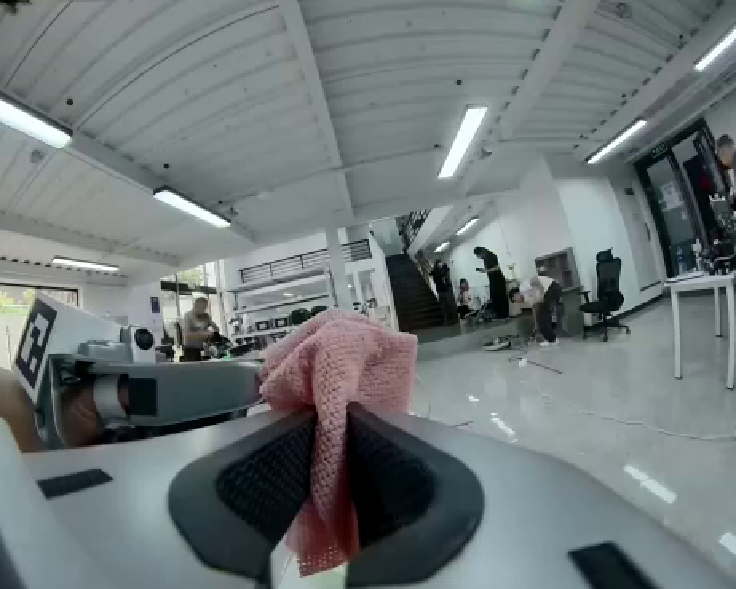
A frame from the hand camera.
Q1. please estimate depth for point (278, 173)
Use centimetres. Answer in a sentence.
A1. Point (278, 173) appears at a camera distance of 249.9cm.

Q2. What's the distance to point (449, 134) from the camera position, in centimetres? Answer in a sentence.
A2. Measured from the camera, point (449, 134) is 249.5cm away.

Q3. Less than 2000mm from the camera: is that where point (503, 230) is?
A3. no

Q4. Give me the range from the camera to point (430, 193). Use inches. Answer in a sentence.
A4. Point (430, 193) sits 152.3in from the camera.

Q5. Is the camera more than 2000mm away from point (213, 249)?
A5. yes

